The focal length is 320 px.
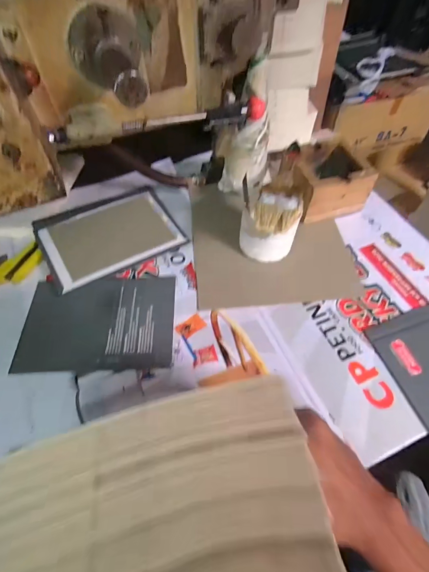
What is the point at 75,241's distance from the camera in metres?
0.716

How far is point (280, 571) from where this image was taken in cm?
11.4

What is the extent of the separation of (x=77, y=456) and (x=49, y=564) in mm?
36

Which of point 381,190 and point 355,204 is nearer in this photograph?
point 355,204

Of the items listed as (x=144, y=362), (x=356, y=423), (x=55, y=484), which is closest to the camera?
(x=55, y=484)

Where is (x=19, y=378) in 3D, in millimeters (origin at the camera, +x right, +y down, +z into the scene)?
(-256, 121, 415)

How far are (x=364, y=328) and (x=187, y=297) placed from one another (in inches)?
10.18

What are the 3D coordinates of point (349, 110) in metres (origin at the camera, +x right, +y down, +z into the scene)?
(0.656, -0.854, 1.540)

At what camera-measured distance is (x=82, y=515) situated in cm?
12.7

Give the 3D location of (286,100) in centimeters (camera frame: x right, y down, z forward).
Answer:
(13.4, -34.8, 59.2)

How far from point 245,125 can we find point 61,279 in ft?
1.156

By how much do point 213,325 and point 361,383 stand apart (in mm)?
206

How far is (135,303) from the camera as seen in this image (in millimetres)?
474

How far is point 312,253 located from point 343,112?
4.454 ft

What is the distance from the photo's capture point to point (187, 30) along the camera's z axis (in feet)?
1.155

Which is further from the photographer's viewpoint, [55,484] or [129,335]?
[129,335]

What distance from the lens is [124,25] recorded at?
32.8 centimetres

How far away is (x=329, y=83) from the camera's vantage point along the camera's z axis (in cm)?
138.5

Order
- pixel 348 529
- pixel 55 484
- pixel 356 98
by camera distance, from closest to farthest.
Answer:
pixel 55 484 < pixel 348 529 < pixel 356 98

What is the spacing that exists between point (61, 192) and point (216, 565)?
34.4cm

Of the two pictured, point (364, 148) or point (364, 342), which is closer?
point (364, 342)

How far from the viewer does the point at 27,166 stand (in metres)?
0.300

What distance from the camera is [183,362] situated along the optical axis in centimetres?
42.1
